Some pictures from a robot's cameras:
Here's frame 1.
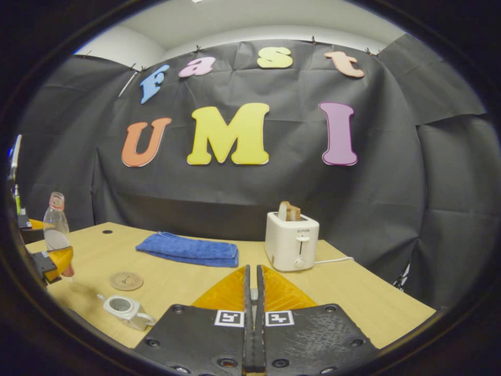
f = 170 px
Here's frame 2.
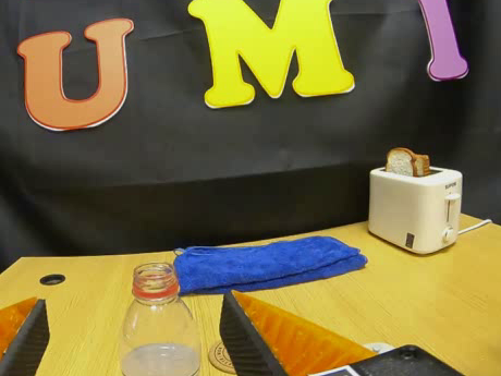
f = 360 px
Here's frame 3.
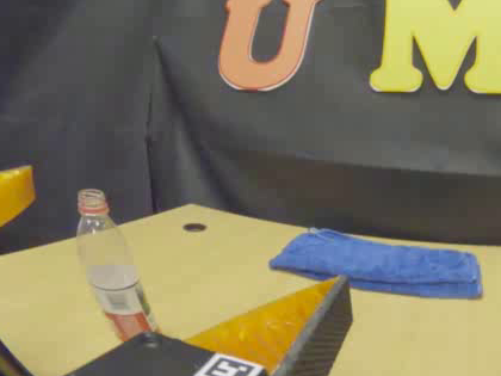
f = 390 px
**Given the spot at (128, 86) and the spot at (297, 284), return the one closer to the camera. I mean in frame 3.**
The spot at (297, 284).

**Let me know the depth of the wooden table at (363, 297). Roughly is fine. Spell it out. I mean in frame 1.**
Twenty-three centimetres.

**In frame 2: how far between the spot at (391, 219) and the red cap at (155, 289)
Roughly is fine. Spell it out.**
Sixty centimetres.

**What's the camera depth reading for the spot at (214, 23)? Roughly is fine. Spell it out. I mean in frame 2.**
Sixty-five centimetres.

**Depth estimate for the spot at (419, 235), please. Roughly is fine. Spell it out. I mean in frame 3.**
Seventy-five centimetres.

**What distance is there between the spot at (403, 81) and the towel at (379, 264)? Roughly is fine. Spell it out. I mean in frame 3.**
Forty-one centimetres.

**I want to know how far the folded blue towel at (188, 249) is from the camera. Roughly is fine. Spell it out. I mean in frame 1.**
Fifty centimetres.

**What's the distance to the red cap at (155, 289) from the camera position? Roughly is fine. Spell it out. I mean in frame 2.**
Nineteen centimetres.

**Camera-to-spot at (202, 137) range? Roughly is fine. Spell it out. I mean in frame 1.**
Sixty-nine centimetres.

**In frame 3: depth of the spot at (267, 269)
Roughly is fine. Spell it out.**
Seventy-one centimetres.

